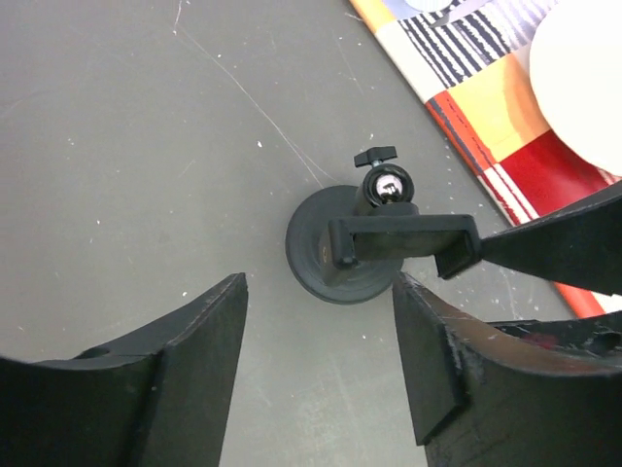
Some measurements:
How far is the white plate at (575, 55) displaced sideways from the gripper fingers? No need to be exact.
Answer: Approximately 26 centimetres to the right.
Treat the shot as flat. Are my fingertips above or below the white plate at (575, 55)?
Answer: The fingertips appear below the white plate at (575, 55) in the shot.
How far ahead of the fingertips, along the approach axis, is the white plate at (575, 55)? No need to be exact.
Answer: 31 centimetres.
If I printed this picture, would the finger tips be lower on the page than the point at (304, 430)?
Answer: No.
